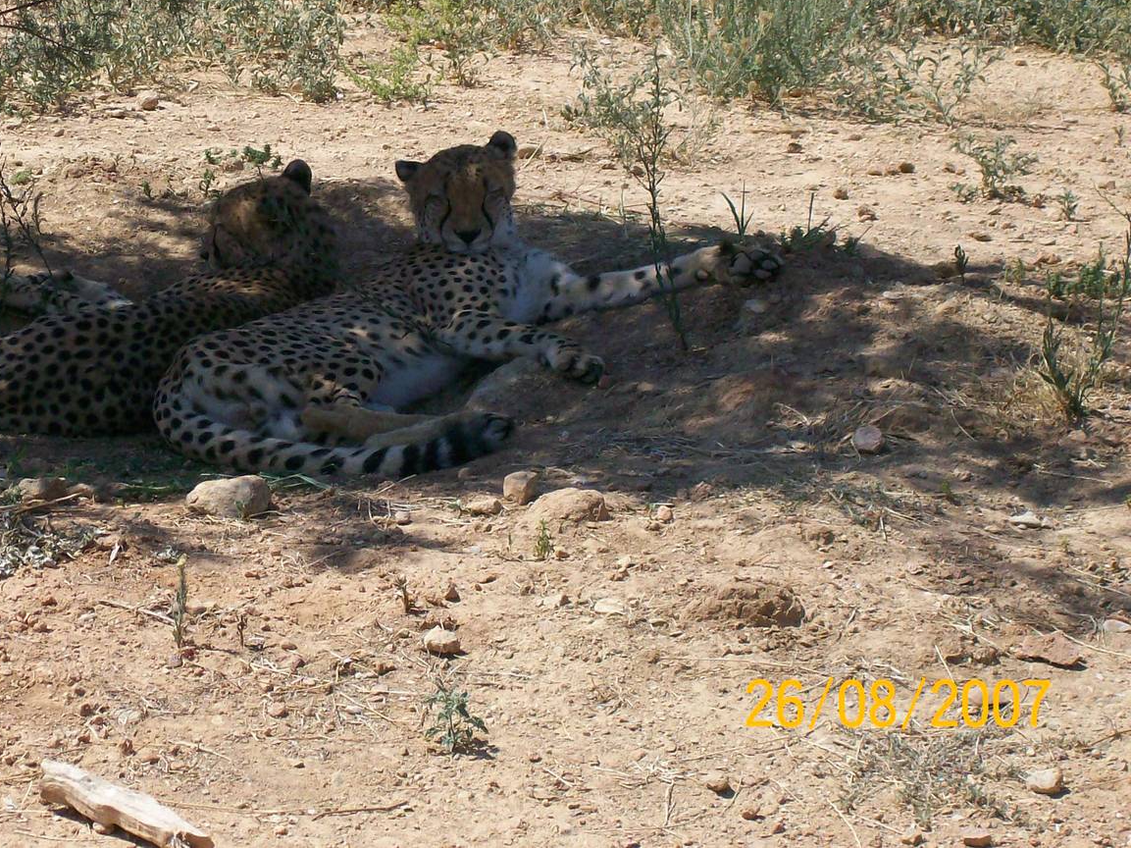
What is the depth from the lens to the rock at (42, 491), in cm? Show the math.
Edges: (16, 491), (69, 487)
True span across the view ~ 7.8 cm
Apparent span = sqrt((69 - 16)**2 + (491 - 487)**2) = 53 px
Focal length ~ 4900 px
Distance from the camera = focal length * true span / apparent span = 4900 * 7.8 / 53 = 721.1 cm
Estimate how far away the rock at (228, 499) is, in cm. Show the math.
Edges: (186, 503), (270, 494)
True span across the view ~ 12.4 cm
Apparent span = sqrt((270 - 186)**2 + (503 - 494)**2) = 84 px
Distance from the camera = focal length * true span / apparent span = 4900 * 12.4 / 84 = 723.3 cm
